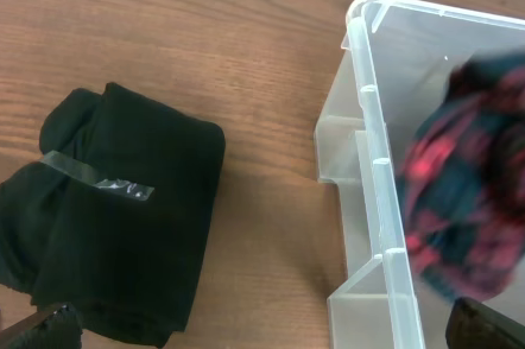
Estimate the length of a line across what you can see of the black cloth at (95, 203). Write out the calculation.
True size: about 13.6 cm
Endpoints: (17, 172), (203, 248)
Size in the image = sqrt((203 - 17)^2 + (248 - 172)^2) = 201 px
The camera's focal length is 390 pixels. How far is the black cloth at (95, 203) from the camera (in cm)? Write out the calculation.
Distance from the camera = focal length * true size / size in the image = 390 * 13.6 / 201 = 26.4 cm
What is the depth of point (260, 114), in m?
0.377
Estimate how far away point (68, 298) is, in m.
0.229
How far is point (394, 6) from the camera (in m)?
0.263
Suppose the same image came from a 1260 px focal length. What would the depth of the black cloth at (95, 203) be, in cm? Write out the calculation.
Distance from the camera = focal length * true size / size in the image = 1260 * 13.6 / 201 = 85.3 cm
